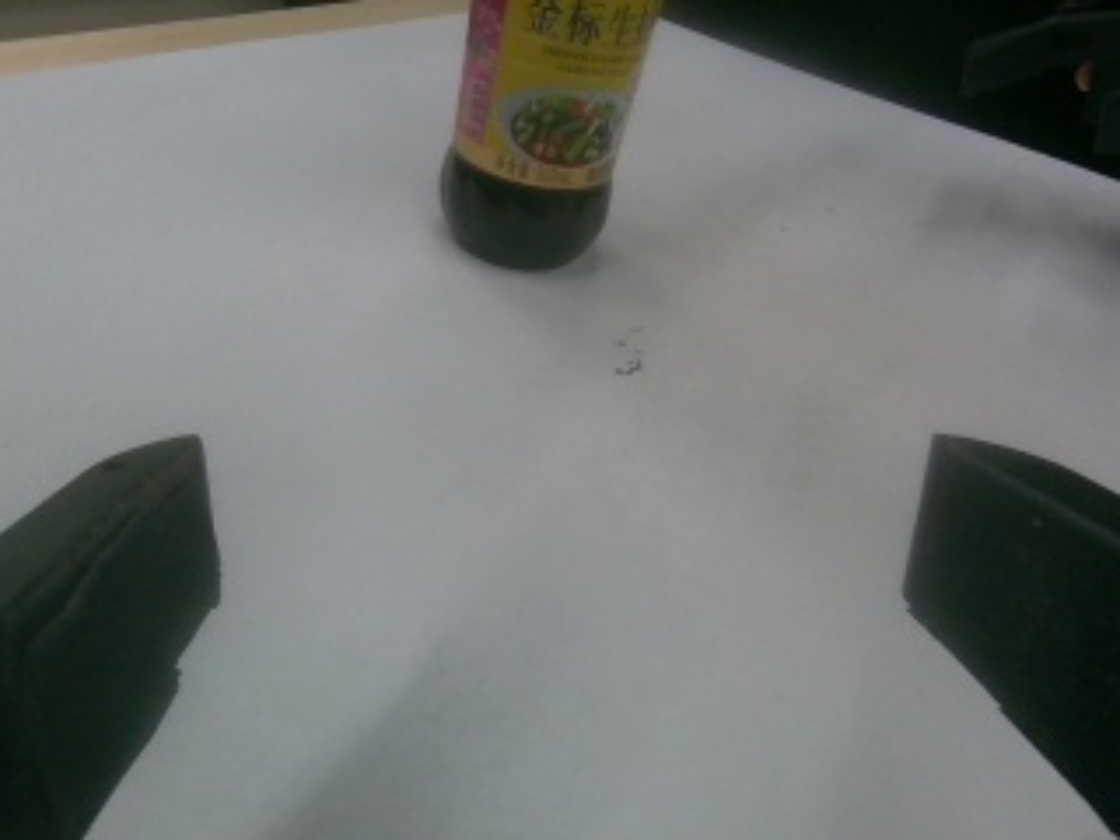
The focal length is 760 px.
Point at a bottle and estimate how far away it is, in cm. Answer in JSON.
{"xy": [554, 50], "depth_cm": 23.1}
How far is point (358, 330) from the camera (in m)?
0.243
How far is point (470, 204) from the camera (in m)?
0.272
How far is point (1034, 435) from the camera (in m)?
0.264
